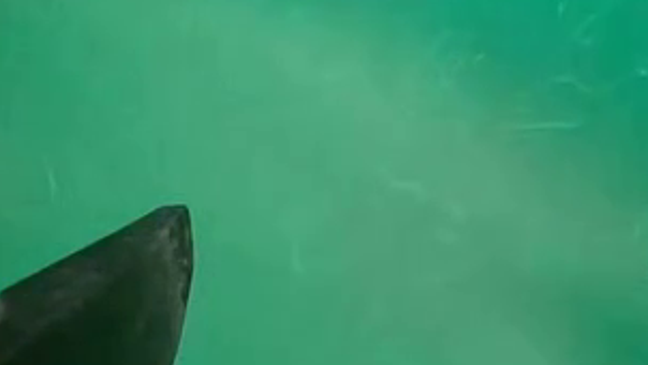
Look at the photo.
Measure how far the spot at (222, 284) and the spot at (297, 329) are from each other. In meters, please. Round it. 0.04
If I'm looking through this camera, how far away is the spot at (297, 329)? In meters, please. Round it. 0.25
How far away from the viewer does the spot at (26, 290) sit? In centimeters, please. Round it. 8
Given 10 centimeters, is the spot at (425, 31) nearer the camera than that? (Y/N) N.
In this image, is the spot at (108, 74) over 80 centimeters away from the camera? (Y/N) N.
